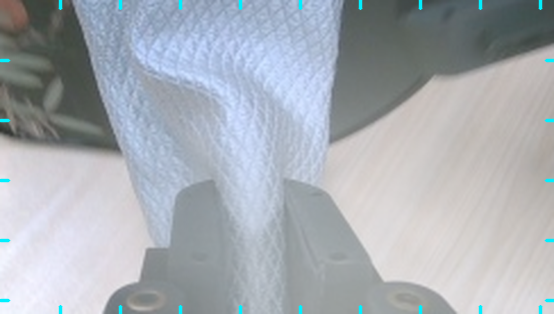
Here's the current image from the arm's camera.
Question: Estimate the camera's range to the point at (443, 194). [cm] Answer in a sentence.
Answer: It's roughly 23.2 centimetres from the lens.

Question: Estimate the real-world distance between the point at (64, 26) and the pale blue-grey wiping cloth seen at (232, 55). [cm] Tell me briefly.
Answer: Roughly 7.1 centimetres.

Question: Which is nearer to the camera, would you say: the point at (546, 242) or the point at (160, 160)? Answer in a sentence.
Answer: The closer one is the point at (160, 160).

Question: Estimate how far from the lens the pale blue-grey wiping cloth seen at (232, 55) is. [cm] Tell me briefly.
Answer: Around 9.2 centimetres.

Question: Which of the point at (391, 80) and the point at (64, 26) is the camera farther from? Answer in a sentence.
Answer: The point at (391, 80) is more distant.

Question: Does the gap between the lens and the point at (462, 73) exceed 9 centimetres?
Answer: yes

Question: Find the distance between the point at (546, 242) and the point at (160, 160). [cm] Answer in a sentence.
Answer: They're about 20.0 centimetres apart.

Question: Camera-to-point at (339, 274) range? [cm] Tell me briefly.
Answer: Estimated at 7.1 centimetres.

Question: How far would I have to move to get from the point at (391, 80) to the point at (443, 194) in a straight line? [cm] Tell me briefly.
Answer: Just about 8.7 centimetres.

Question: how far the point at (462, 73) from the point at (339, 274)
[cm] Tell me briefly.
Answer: Just about 9.2 centimetres.

